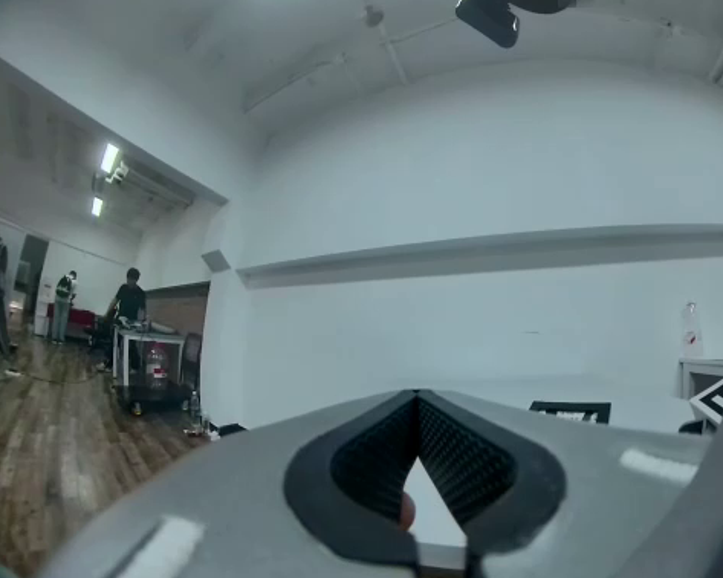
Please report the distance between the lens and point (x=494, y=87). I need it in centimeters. 107.7
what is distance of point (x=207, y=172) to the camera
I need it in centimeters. 177.3
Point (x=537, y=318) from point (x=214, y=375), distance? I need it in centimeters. 240.0
